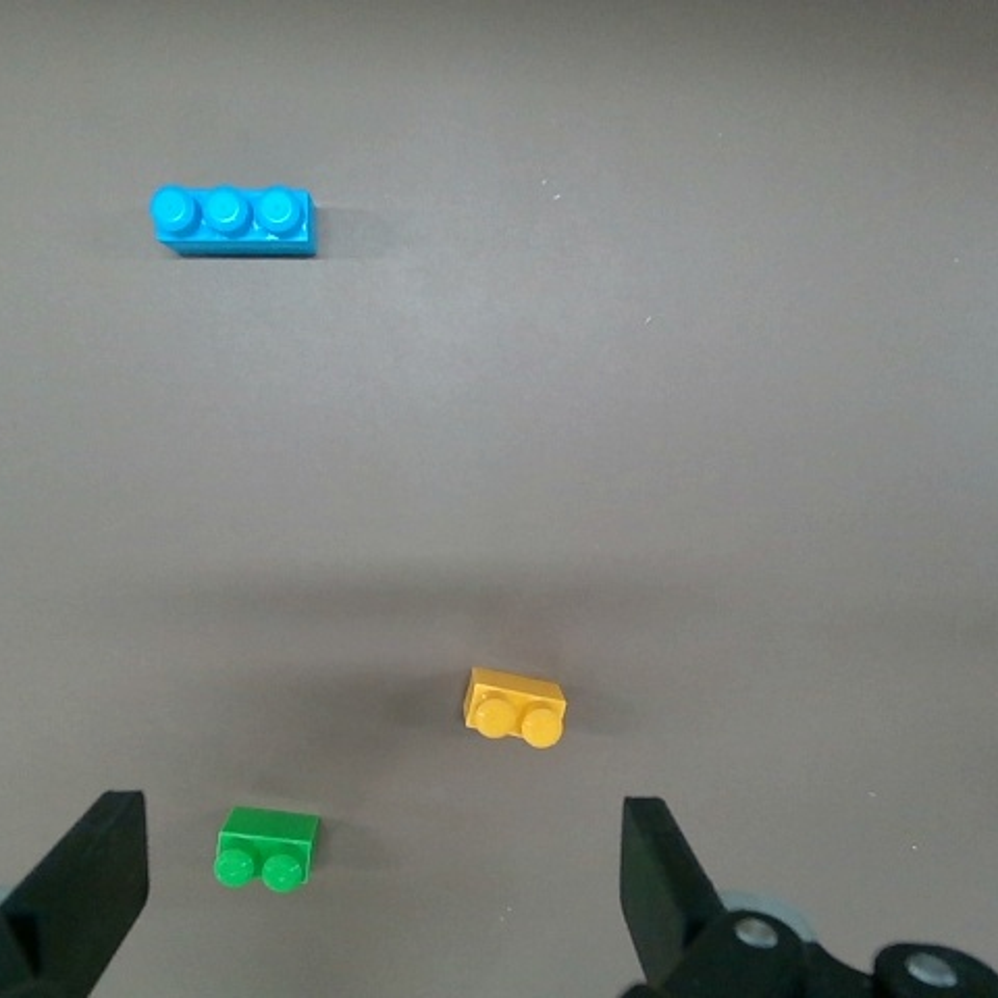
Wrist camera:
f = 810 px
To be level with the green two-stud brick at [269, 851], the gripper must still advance 35.2 cm.
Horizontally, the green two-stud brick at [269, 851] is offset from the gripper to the left.
